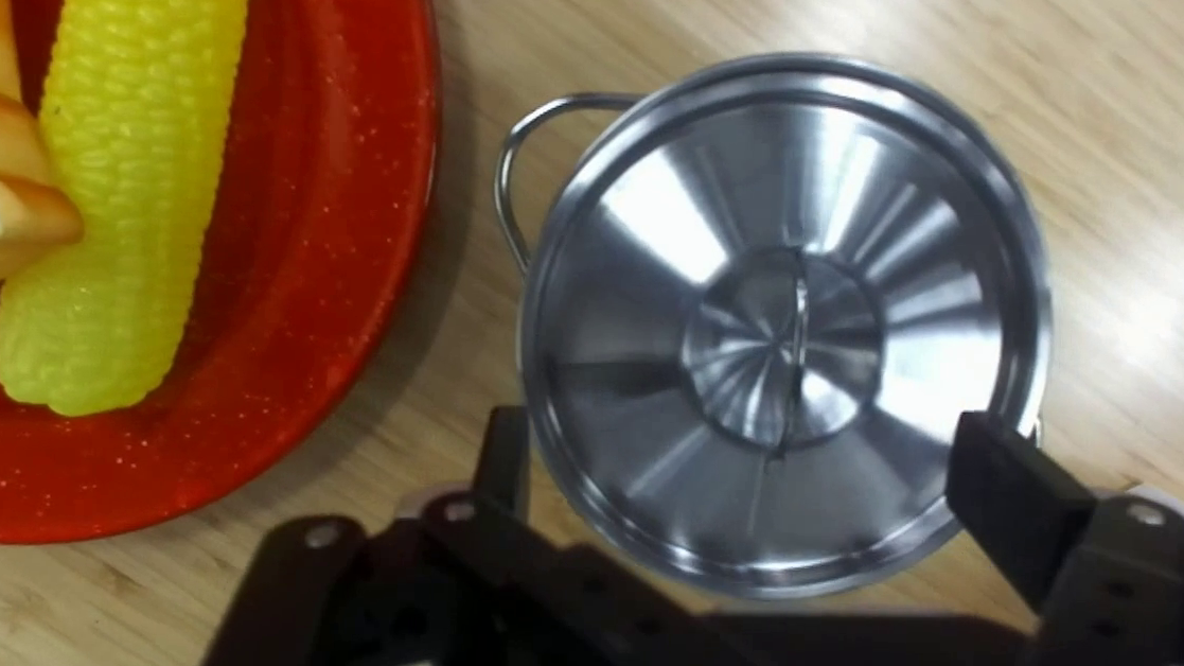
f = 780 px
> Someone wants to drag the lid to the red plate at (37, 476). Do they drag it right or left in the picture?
left
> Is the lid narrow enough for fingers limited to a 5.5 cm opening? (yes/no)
no
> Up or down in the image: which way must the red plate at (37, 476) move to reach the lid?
up
